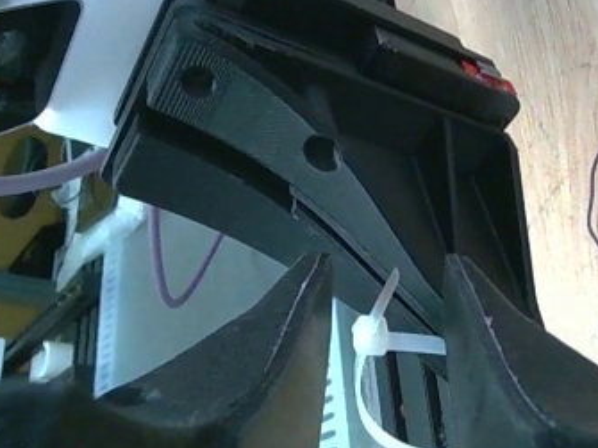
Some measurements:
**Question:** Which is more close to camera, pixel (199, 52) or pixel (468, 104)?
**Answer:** pixel (199, 52)

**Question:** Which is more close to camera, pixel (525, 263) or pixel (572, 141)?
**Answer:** pixel (525, 263)

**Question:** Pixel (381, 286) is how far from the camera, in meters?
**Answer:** about 0.170 meters

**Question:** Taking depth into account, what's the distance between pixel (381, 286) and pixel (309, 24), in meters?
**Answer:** about 0.069 meters

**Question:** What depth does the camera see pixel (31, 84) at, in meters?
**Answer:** about 0.181 meters

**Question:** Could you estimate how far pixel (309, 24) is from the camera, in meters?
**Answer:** about 0.179 meters

